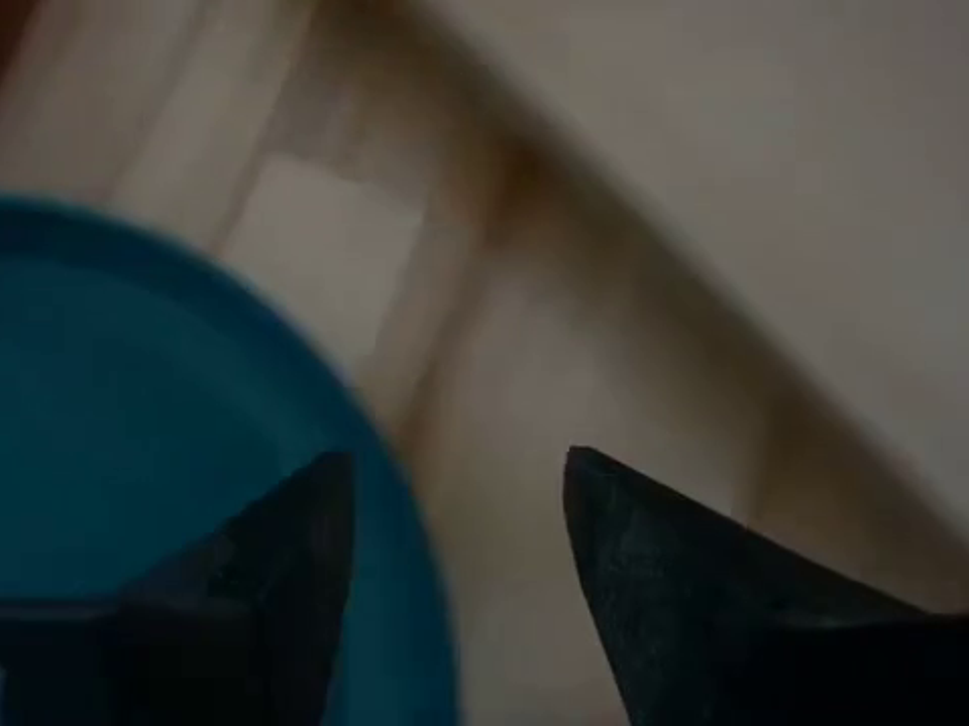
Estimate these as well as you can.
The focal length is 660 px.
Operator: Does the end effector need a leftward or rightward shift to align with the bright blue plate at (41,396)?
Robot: Left.
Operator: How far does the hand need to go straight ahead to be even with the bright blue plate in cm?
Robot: About 4.2 cm, forward only.
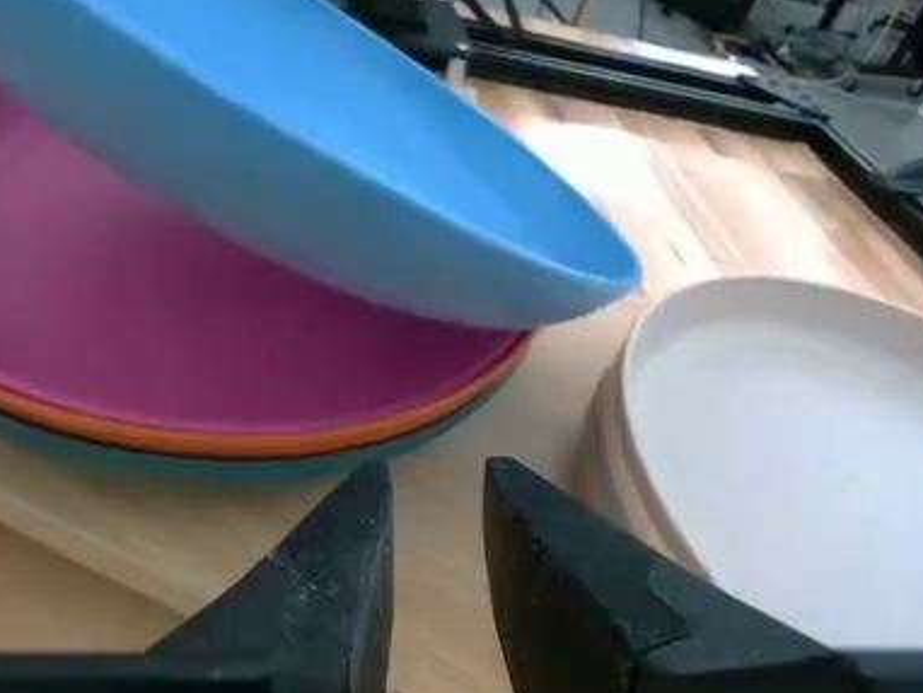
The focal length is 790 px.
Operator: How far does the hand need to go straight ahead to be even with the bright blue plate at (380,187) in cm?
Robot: About 3.9 cm, forward only.
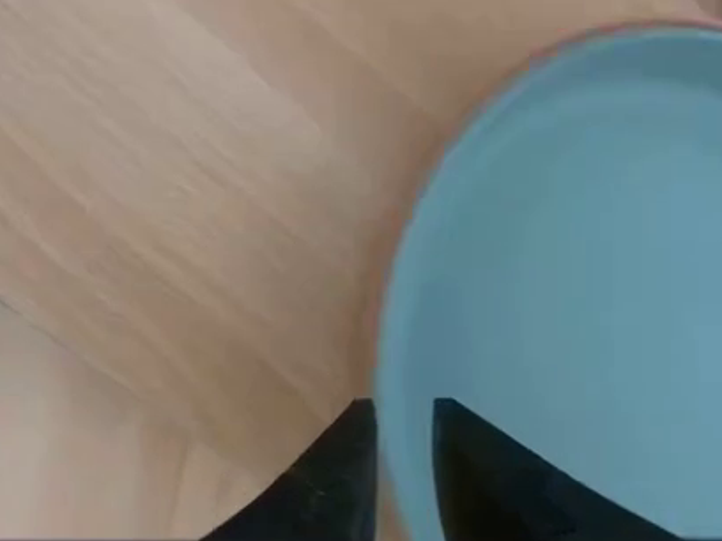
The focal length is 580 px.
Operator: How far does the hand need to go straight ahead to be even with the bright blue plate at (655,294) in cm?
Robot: About 6.2 cm, forward only.
